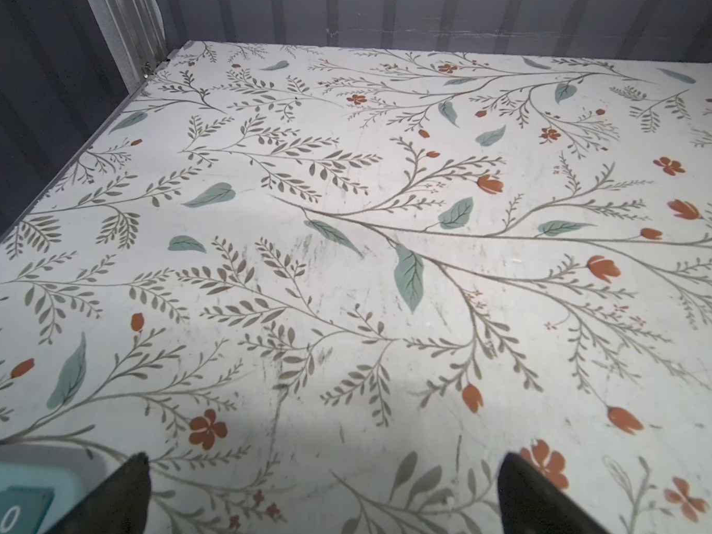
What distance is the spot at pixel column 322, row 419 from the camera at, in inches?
5.4 inches
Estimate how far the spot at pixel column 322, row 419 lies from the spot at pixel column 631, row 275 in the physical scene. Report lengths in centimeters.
16.7 centimeters
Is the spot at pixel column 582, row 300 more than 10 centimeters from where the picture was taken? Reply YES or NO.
YES
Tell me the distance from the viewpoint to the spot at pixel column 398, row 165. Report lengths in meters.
0.236 meters
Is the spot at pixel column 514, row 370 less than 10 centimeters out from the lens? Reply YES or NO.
NO
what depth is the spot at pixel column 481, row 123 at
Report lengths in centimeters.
26.8 centimeters
